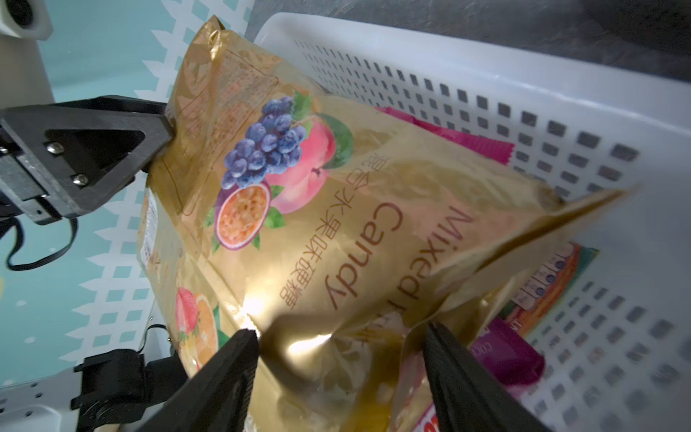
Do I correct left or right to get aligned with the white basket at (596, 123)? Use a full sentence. The white basket at (596, 123) is positioned to the gripper's right.
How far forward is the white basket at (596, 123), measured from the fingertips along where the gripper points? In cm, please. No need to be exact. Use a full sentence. Projected onto the approach axis, the distance from the fingertips to the white basket at (596, 123) comes to 3 cm.
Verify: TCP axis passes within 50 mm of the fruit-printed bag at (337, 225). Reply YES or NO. YES.
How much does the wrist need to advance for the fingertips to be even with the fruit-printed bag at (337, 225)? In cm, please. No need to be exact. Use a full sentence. The approach-axis offset between the TCP and the fruit-printed bag at (337, 225) is 2 cm.
